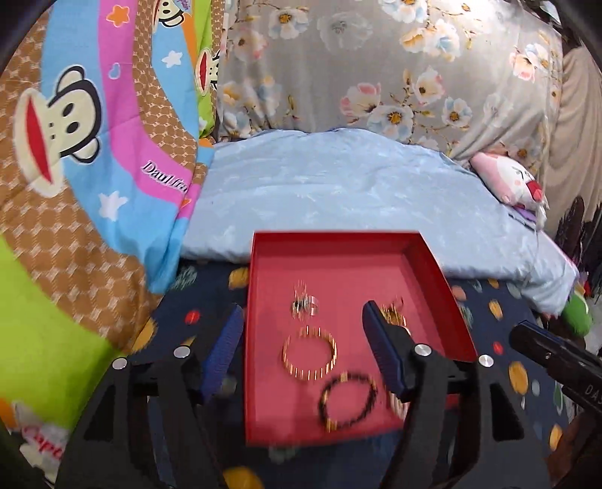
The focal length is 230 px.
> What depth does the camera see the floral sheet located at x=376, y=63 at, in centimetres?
Roughly 70.6 centimetres
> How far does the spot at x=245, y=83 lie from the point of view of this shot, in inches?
Roughly 32.1 inches
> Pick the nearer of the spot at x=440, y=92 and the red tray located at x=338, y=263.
The red tray located at x=338, y=263
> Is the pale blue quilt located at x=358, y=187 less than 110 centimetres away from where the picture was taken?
Yes
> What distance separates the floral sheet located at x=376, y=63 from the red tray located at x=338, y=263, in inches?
Roughly 35.5 inches
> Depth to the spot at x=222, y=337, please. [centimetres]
Roughly 8.8 centimetres
